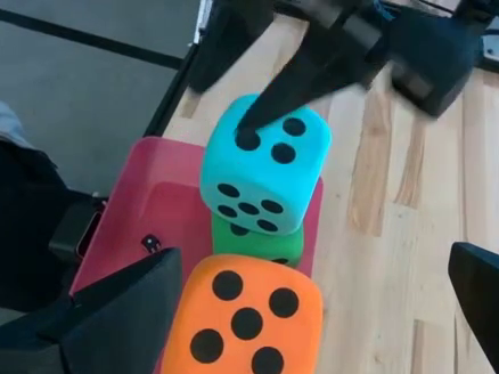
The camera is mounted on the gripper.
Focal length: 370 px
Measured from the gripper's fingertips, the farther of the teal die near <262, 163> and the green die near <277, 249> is the green die.
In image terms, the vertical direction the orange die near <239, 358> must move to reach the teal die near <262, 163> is up.
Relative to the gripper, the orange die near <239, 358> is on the left.
